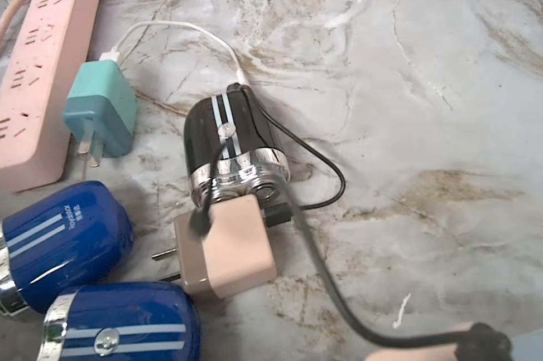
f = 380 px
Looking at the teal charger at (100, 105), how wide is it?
49 mm
